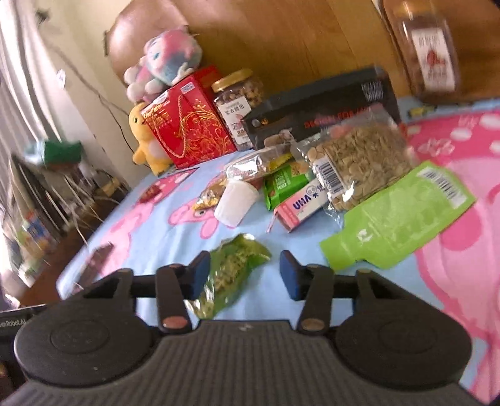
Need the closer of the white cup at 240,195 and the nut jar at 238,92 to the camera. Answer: The white cup, it seems.
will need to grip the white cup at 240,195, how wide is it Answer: Maybe 3.4 centimetres.
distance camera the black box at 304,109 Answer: Maybe 25.4 centimetres.
